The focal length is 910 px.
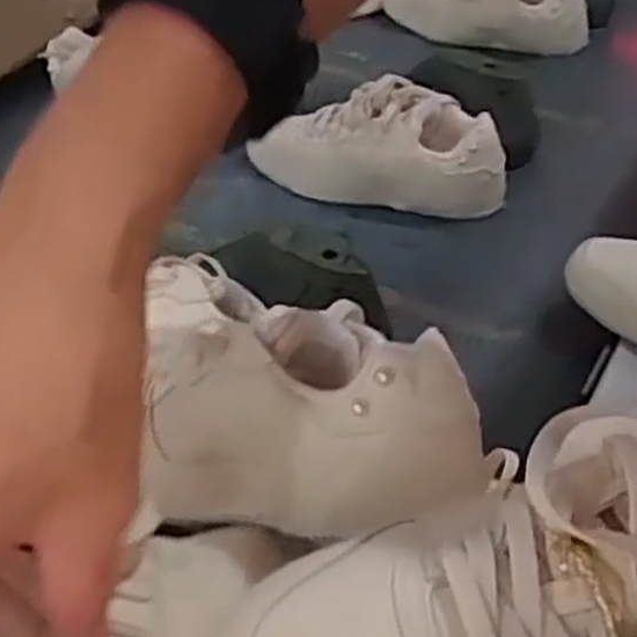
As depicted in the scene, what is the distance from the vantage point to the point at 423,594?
0.31 m

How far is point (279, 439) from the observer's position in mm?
387

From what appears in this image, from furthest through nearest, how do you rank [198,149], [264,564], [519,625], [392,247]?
1. [392,247]
2. [264,564]
3. [519,625]
4. [198,149]

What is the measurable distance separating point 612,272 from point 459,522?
36.5 cm

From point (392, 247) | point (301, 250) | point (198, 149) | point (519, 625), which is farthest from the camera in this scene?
point (392, 247)

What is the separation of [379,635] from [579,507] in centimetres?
8.0

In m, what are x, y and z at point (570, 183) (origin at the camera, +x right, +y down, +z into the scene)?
(0.242, -0.129, 0.861)

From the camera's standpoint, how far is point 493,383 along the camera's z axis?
0.69 m

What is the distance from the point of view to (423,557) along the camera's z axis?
313mm

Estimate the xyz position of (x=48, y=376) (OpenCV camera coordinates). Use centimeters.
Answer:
(-6.4, 1.4, 21.9)

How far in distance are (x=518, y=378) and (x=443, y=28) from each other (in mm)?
520

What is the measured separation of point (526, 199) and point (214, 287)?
34.9 cm

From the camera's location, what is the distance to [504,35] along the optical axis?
41.60 inches

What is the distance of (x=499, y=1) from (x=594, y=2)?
0.13 metres

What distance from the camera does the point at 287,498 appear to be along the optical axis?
39.0 centimetres

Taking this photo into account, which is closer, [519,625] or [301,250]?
[519,625]

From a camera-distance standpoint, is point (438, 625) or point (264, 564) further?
point (264, 564)

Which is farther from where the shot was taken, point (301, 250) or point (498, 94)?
point (498, 94)

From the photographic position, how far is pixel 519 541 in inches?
12.22

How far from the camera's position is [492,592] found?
303mm

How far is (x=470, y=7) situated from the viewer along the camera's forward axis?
102.7cm

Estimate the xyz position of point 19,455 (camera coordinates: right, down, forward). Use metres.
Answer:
(-0.071, 0.032, 0.219)

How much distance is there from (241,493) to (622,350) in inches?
13.98
